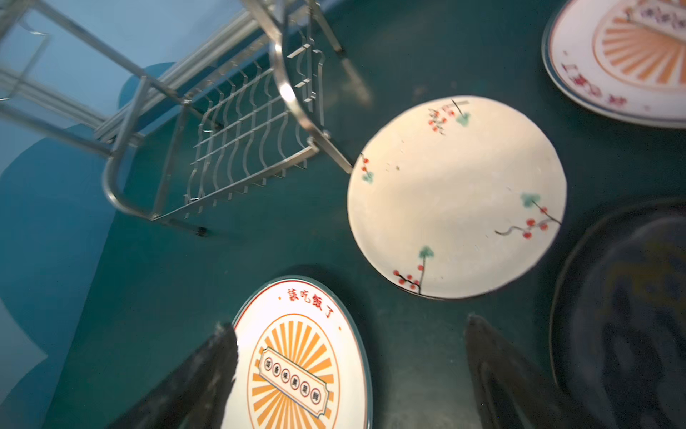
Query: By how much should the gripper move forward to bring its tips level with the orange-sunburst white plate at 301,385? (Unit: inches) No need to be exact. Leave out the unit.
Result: 3
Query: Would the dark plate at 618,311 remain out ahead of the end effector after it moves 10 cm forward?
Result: No.
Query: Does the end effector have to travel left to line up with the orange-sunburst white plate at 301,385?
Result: Yes.
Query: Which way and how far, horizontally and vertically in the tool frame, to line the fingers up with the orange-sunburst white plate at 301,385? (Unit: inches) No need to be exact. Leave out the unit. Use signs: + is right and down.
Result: [-2, 7]
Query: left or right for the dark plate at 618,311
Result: right
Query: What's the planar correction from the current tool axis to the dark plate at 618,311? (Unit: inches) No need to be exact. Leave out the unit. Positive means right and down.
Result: [8, 2]
